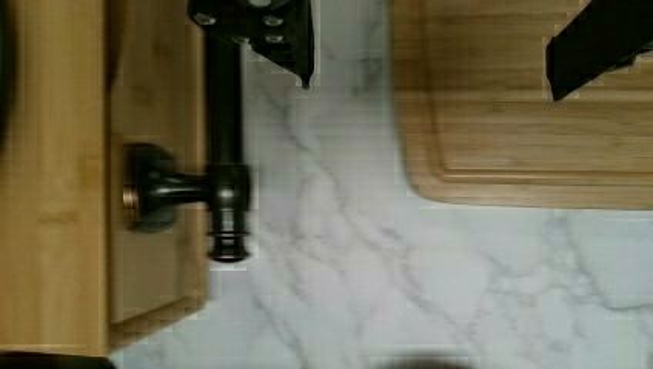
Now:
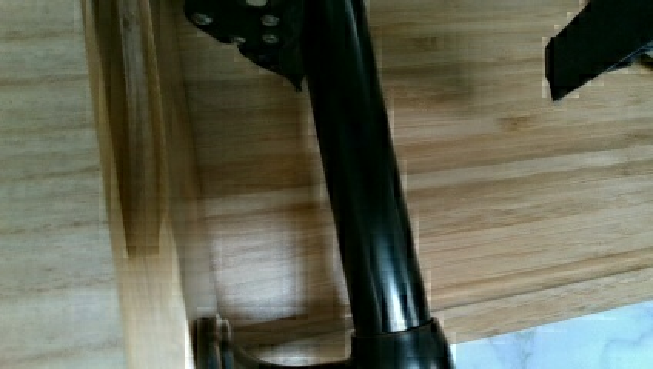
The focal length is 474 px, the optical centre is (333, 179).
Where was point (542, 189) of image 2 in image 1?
out of view
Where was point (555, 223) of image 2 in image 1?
out of view
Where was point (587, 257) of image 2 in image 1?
out of view
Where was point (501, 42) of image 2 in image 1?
out of view
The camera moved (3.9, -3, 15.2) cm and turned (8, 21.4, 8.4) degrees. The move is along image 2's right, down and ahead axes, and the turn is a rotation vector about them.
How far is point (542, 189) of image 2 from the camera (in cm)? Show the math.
Same point in image 1: out of view, so can't triangulate
Estimated depth ≈ 23.0 cm
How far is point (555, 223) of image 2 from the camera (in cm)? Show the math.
Same point in image 1: out of view, so can't triangulate
Estimated depth ≈ 22.9 cm
